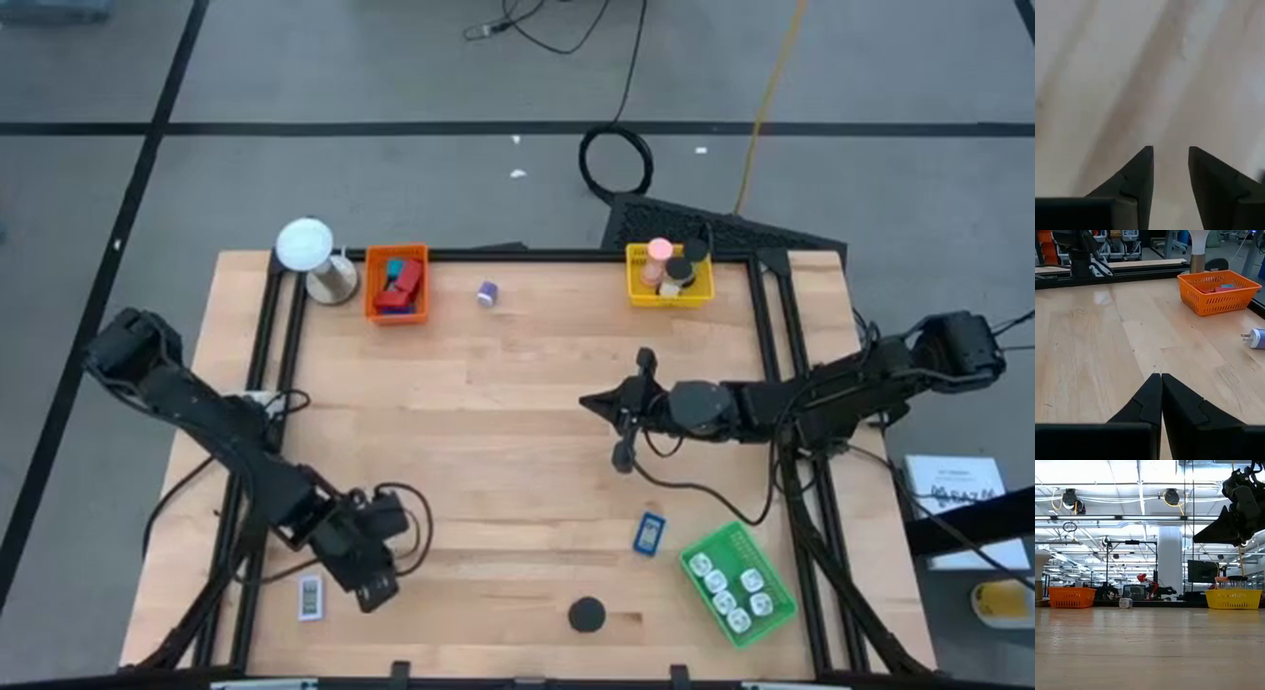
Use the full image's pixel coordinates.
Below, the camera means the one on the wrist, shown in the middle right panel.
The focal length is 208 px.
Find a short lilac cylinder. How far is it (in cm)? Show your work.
Location: (1262, 339)
Edge pixels: (1259, 328), (1259, 349)
Size in pixels = 349 - 328 = 21 px
Physical size ≈ 3.5 cm
Distance from the camera = focal length × physical size / size in pixels = 208 × 3.5 / 21 = 34.7 cm
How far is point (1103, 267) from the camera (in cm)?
59.2
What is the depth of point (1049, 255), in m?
2.257
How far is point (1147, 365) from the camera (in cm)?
32.5
